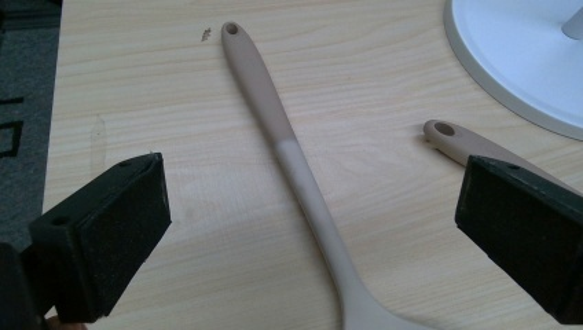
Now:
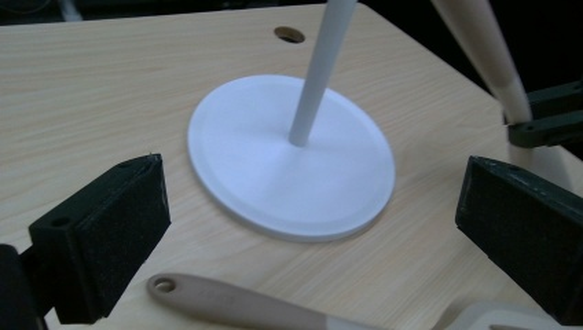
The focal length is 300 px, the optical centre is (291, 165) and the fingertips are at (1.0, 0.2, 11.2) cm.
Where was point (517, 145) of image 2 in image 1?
out of view
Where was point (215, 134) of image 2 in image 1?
[482, 16]
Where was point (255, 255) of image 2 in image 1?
[516, 134]
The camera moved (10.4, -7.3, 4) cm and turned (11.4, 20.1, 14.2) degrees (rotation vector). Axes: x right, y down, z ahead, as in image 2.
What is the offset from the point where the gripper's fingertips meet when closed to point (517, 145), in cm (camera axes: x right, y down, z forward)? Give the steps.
In image 1: out of view, so can't triangulate
Estimated depth ≈ 19.4 cm
Right of the camera ≈ 14.8 cm
Down from the camera ≈ -1.3 cm
From the fingertips = (right, down, depth) - fingertips = (14.8, -1.3, 19.4) - (1.0, 0.2, 11.2) = (13.8, -1.5, 8.2) cm
Is that point where the fingertips would close? no
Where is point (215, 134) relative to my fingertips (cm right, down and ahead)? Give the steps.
In image 1: (482, 16)
Lens distortion: small
With the camera's turn undone = (482, 16) rotated by (-11.4, -20.1, -14.2) degrees = (323, 75)
Shift in x = 323 - 215 = 108 px
Pixels from centre = 323 - 291 = 32 px
Depth = (focal length * move right - pixels from centre * move ahead) / shift = (300 * 10.4 - 32 * 4) / 108 = (3120 - 128) / 108 = 2992 / 108 = 27.7 cm
Right of the camera = (x - centre x) * depth / focal length = (215 - 291) * 27.7 / 300 = -7.0 cm
Down from the camera = (y - centre y) * depth / focal length = (134 - 165) * 27.7 / 300 = -2.9 cm
From the fingertips = (right, down, depth) - fingertips = (-7.0, -2.9, 27.7) - (1.0, 0.2, 11.2) = (-8.0, -3.1, 16.5) cm
Is that point where the fingertips would close? no
